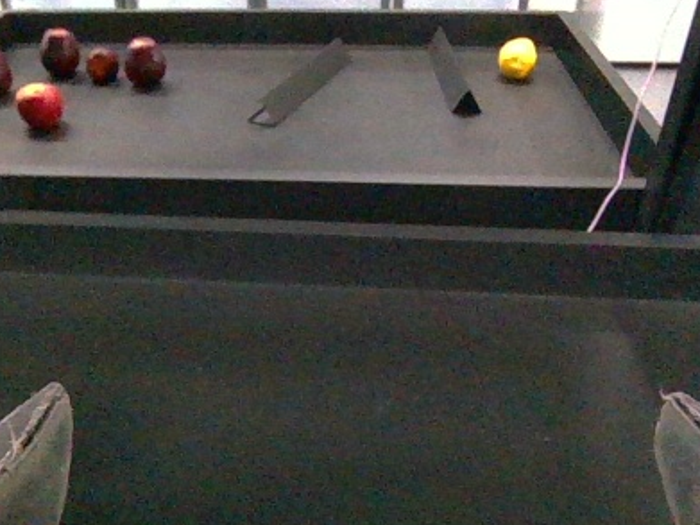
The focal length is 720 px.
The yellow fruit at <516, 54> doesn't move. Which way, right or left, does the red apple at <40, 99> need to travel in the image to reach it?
right
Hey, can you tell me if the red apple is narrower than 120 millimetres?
yes
